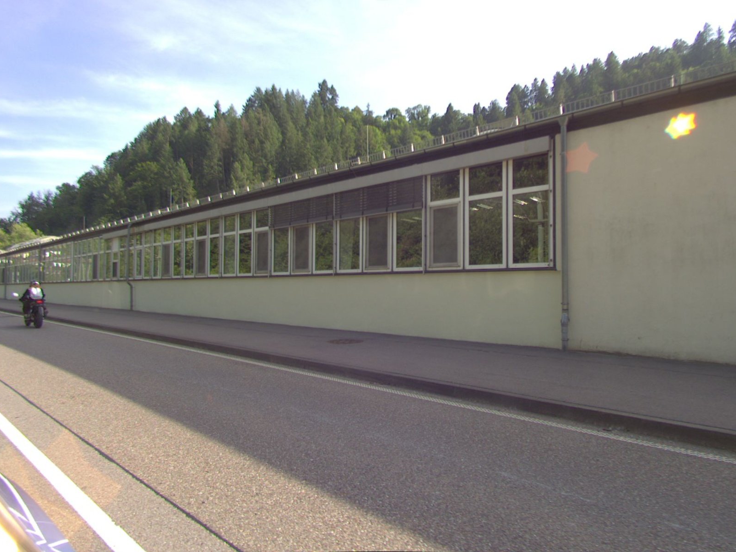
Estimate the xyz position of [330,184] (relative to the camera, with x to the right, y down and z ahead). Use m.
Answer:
(-0.99, -2.38, 12.29)

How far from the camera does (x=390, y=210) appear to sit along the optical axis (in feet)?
35.7

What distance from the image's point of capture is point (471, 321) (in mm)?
9496

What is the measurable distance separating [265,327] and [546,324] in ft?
26.8

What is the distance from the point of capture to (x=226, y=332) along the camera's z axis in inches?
488

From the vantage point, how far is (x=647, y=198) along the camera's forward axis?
7.25 meters

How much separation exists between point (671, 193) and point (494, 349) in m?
3.80

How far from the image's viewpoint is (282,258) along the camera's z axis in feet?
48.4

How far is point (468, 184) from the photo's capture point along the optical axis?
9.56m

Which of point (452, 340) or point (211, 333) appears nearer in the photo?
point (452, 340)

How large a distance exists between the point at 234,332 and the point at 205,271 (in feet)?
18.5

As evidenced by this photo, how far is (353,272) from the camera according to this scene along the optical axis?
11.9m

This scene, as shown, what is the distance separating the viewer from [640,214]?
7318 mm

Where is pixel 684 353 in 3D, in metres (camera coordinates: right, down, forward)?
(4.87, 1.16, 6.89)

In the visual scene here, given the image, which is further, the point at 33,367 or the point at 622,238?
the point at 33,367

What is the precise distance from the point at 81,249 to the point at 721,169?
3028cm

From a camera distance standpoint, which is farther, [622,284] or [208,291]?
[208,291]

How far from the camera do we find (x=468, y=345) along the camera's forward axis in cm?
919

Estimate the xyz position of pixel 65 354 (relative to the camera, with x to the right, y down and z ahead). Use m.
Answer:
(-6.32, 1.60, 9.87)

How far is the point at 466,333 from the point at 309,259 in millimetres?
5344

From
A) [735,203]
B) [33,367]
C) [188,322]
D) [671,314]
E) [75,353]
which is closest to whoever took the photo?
[735,203]

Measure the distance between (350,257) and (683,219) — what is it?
7.86m

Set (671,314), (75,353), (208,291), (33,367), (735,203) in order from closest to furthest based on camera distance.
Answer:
1. (735,203)
2. (671,314)
3. (33,367)
4. (75,353)
5. (208,291)
